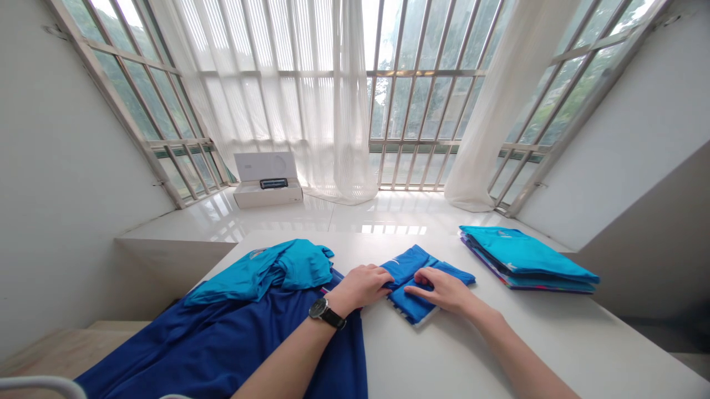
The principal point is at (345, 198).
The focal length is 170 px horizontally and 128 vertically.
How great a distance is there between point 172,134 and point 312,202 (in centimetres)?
98.2

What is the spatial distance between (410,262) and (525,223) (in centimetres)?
75.1

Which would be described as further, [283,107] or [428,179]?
[428,179]

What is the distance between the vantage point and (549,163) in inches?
27.92

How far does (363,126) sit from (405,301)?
1.00 meters

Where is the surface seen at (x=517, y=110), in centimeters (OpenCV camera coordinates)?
(77.4, -52.7, 77.2)

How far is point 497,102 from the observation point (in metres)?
0.79

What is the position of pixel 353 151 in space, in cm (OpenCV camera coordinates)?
(4.7, -37.2, 102.2)

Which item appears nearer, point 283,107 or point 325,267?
point 325,267

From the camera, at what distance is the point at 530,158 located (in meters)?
0.78

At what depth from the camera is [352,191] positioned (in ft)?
3.61

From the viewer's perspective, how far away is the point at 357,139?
3.277 ft

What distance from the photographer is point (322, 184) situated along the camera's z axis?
3.776 feet

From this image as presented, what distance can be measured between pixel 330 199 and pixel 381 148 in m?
0.53

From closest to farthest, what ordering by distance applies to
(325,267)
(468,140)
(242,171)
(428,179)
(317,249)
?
(325,267), (317,249), (468,140), (242,171), (428,179)

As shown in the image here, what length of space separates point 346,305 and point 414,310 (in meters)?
0.15

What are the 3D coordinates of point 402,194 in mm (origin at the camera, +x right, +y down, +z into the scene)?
(418, -37, 1260)

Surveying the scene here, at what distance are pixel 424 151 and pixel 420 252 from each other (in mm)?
891

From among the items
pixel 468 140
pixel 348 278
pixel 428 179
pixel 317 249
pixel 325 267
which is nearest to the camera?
pixel 348 278

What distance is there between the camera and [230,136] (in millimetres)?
1070

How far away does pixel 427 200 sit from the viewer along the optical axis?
125.4cm

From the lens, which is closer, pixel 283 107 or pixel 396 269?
pixel 396 269

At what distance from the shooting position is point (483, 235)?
498 mm
